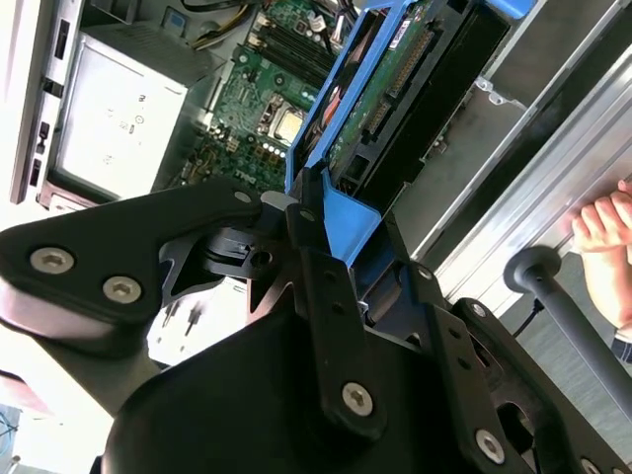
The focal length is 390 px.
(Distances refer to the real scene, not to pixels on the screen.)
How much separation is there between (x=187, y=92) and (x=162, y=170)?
0.083 meters

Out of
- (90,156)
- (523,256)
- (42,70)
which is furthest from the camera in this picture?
(523,256)

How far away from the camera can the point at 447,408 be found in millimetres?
72

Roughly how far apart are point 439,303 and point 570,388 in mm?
2422

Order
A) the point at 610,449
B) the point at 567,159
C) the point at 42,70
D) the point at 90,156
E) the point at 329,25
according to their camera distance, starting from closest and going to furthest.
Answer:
the point at 610,449 → the point at 42,70 → the point at 90,156 → the point at 329,25 → the point at 567,159

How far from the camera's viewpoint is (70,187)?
333 mm

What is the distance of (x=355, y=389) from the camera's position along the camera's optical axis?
65 millimetres

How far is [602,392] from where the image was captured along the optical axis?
6.640 feet

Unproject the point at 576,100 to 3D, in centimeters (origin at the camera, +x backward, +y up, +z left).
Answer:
(-28.1, 9.8, -19.0)

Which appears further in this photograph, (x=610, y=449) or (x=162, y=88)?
(x=162, y=88)

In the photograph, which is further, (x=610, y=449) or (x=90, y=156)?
(x=90, y=156)

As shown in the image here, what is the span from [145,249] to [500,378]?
0.297ft

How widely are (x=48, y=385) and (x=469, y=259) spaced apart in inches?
22.37

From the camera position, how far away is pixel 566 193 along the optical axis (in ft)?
1.679

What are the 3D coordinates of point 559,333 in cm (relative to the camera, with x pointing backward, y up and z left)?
(-180.7, -46.0, -114.1)

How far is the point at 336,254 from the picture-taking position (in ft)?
0.458

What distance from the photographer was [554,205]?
52.1cm

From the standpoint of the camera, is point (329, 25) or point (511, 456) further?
point (329, 25)

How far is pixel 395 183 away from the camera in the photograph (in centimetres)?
14.1

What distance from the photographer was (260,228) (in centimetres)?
10.7

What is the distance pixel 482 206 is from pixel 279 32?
0.860ft

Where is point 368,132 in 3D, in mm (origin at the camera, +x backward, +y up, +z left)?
(-138, 36, -19)
